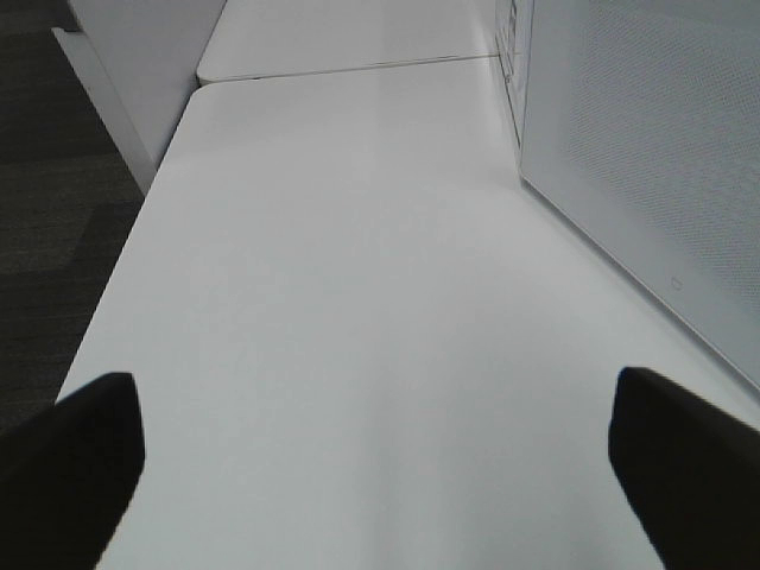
**How far ahead, along the approach direction, is the microwave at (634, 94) from the gripper fingers (inches)? Number only.**
10.6

**Is the microwave on the gripper's right or left side?**
right

**End effector frame, image vertical: up or down toward the microwave?**
up

